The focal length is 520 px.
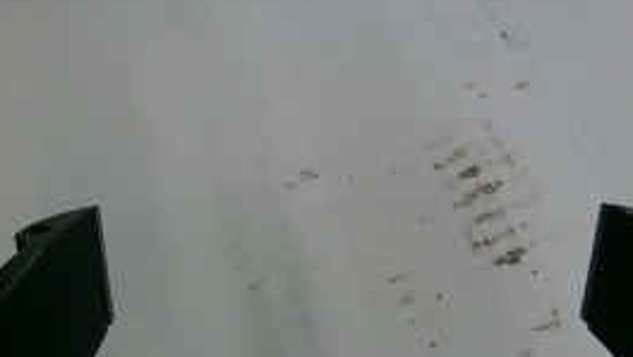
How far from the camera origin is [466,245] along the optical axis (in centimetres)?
24.9

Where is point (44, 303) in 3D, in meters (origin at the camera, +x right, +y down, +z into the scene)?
(-0.041, 0.019, 0.075)

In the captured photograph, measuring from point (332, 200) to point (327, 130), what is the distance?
37 millimetres

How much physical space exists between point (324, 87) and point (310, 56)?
0.068ft

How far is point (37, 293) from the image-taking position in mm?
73

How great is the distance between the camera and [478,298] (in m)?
0.24

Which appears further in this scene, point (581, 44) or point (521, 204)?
point (581, 44)

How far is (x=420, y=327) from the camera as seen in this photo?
0.767 ft

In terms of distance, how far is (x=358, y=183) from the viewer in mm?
257

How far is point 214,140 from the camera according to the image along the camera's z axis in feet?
0.86

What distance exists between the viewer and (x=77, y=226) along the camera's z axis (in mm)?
87

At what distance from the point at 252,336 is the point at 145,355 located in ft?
0.16

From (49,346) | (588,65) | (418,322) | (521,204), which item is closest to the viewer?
(49,346)

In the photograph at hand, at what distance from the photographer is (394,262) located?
244 mm

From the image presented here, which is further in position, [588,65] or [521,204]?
[588,65]

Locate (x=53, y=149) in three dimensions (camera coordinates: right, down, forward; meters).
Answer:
(-0.131, -0.014, 0.254)

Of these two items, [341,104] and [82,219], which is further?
[341,104]

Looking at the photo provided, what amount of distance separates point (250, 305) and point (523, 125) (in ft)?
0.54

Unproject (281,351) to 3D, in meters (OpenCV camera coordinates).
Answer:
(-0.015, 0.076, 0.226)

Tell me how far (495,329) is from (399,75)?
13.5 centimetres

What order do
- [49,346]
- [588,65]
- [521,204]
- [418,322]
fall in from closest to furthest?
[49,346], [418,322], [521,204], [588,65]

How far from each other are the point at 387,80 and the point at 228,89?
0.08 metres

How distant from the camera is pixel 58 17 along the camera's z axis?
28.2cm
